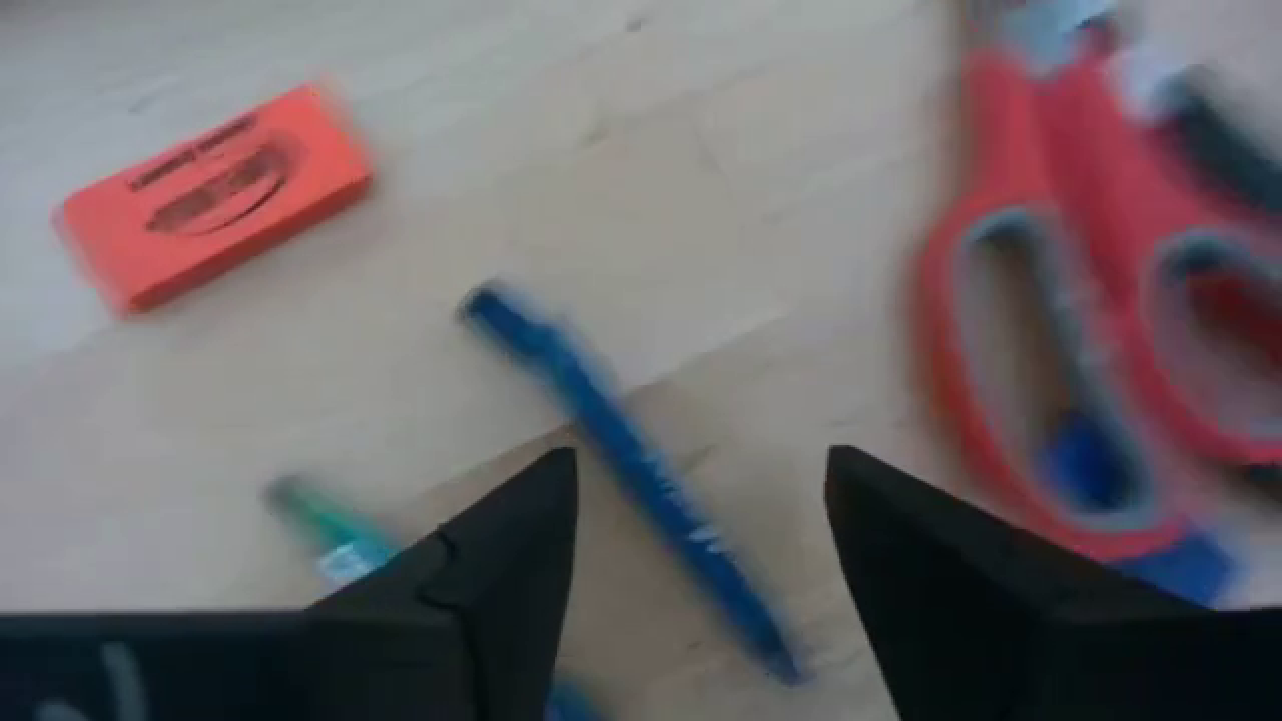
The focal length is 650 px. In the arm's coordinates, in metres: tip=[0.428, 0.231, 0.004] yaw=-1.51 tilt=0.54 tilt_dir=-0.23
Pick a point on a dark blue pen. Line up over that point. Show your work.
Dark blue pen: at (642, 469)
Going straight down, the gripper lands at: (701, 479)
Gap right in the image ≈ -0.011 m
Gap up in the image ≈ 0.002 m
Image right, in the arm's axes = (cos(yaw), sin(yaw)) = (cos(-1.51), sin(-1.51)) = (0.061, -0.998)
Image up, in the arm's axes = (-sin(yaw), cos(yaw)) = (0.998, 0.061)
Move = gap right * image right + gap up * image up = -0.011 * (0.061, -0.998) + 0.002 * (0.998, 0.061) = (0.001, 0.011) m
Target = tip + move = (0.428, 0.231) + (0.001, 0.011) = (0.429, 0.242) m
Length of the move = sqrt(0.001^2 + 0.011^2) = 0.011 m
Lined up to begin with (within 0.02 m)? 0.011 < 0.02, so yes
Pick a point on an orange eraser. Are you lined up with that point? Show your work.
Orange eraser: at (211, 191)
Going straight down, the gripper lands at: (701, 479)
Gap right in the image ≈ -0.080 m
Gap up in the image ≈ 0.046 m
Image right, in the arm's axes = (cos(yaw), sin(yaw)) = (cos(-1.51), sin(-1.51)) = (0.061, -0.998)
Image up, in the arm's axes = (-sin(yaw), cos(yaw)) = (0.998, 0.061)
Move = gap right * image right + gap up * image up = -0.080 * (0.061, -0.998) + 0.046 * (0.998, 0.061) = (0.041, 0.083) m
Target = tip + move = (0.428, 0.231) + (0.041, 0.083) = (0.469, 0.314) m
Length of the move = sqrt(0.041^2 + 0.083^2) = 0.093 m
Lined up (within 0.02 m)? 0.093 >= 0.02, so no
